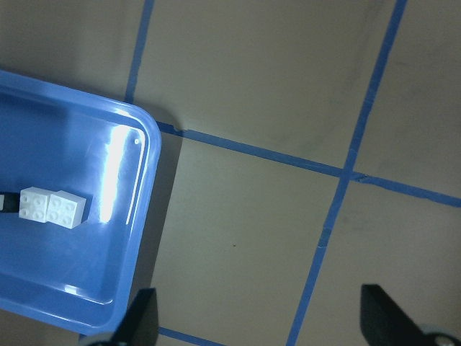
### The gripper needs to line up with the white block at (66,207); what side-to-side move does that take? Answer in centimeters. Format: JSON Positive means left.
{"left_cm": 19.3}

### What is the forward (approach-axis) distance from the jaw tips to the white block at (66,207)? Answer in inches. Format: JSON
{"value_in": 8.1}

